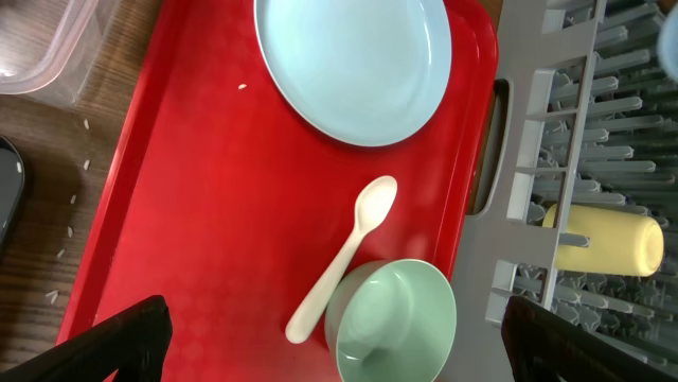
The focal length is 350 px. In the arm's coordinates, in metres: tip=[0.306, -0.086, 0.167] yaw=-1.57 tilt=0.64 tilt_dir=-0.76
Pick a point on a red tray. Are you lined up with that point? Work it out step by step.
Red tray: at (222, 226)
Going straight down, the gripper lands at: (227, 235)
Error right in the picture ≈ -0.003 m
Error up in the picture ≈ 0.007 m
Picture right, in the arm's axes = (cos(yaw), sin(yaw)) = (cos(-1.57), sin(-1.57)) = (0.001, -1.000)
Picture up, in the arm's axes = (-sin(yaw), cos(yaw)) = (1.000, 0.001)
Move = error right × picture right + error up × picture up = -0.003 × (0.001, -1.000) + 0.007 × (1.000, 0.001) = (0.007, 0.003) m
Target = tip + move = (0.306, -0.086) + (0.007, 0.003) = (0.313, -0.083) m
Length of the move = √(0.007² + 0.003²) = 0.008 m
Lined up (within 0.02 m)? 0.008 < 0.02, so yes
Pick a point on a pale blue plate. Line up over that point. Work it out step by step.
Pale blue plate: at (356, 52)
Going straight down, the gripper lands at: (227, 235)
Error right in the picture ≈ 0.105 m
Error up in the picture ≈ 0.151 m
Picture right, in the arm's axes = (cos(yaw), sin(yaw)) = (cos(-1.57), sin(-1.57)) = (0.001, -1.000)
Picture up, in the arm's axes = (-sin(yaw), cos(yaw)) = (1.000, 0.001)
Move = error right × picture right + error up × picture up = 0.105 × (0.001, -1.000) + 0.151 × (1.000, 0.001) = (0.151, -0.105) m
Target = tip + move = (0.306, -0.086) + (0.151, -0.105) = (0.457, -0.191) m
Length of the move = √(0.151² + (-0.105)²) = 0.184 m
Lined up already (within 0.02 m)? 0.184 ≥ 0.02, so no
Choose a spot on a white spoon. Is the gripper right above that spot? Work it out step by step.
White spoon: at (377, 194)
Going straight down, the gripper lands at: (227, 235)
Error right in the picture ≈ 0.124 m
Error up in the picture ≈ 0.030 m
Picture right, in the arm's axes = (cos(yaw), sin(yaw)) = (cos(-1.57), sin(-1.57)) = (0.001, -1.000)
Picture up, in the arm's axes = (-sin(yaw), cos(yaw)) = (1.000, 0.001)
Move = error right × picture right + error up × picture up = 0.124 × (0.001, -1.000) + 0.030 × (1.000, 0.001) = (0.030, -0.124) m
Target = tip + move = (0.306, -0.086) + (0.030, -0.124) = (0.336, -0.210) m
Length of the move = √(0.030² + (-0.124)²) = 0.128 m
Lined up (within 0.02 m)? 0.128 ≥ 0.02, so no
